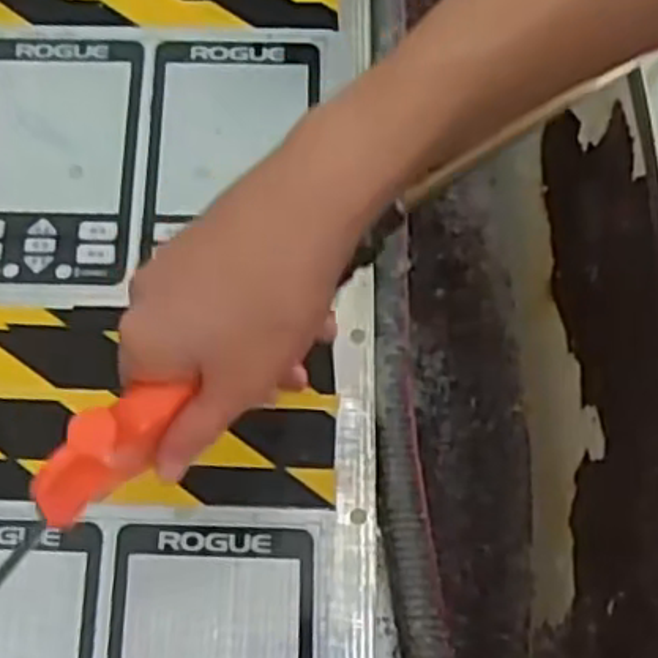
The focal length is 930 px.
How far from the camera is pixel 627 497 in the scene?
557 millimetres

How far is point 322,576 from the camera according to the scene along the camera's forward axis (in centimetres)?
53.1

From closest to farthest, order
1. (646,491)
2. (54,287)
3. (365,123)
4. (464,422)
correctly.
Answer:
(365,123) → (646,491) → (54,287) → (464,422)

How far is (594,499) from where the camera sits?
0.614m

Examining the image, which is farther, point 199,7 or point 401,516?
point 199,7

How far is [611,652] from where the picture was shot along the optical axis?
539 mm

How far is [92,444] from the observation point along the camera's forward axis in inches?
14.03

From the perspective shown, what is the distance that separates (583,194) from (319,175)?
1.238ft

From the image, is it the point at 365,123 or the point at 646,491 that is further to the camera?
the point at 646,491

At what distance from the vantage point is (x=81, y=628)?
514 millimetres

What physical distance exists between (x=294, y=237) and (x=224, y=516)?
259mm

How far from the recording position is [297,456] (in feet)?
1.834

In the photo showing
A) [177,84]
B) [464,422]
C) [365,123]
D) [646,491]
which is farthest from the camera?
[464,422]

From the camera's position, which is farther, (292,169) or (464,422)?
(464,422)

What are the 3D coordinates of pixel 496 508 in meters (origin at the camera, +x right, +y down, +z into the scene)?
(0.134, 0.145, 0.756)

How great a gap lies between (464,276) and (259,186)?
1.712 ft

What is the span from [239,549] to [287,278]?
25.4cm

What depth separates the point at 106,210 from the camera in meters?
0.617

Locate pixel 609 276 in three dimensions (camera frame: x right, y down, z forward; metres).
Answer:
(0.177, -0.032, 0.612)

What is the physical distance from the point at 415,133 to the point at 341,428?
28.0cm

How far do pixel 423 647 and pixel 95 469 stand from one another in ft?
0.851

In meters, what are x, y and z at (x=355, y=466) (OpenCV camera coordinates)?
(0.016, 0.083, 0.562)

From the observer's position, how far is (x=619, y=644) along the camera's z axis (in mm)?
531
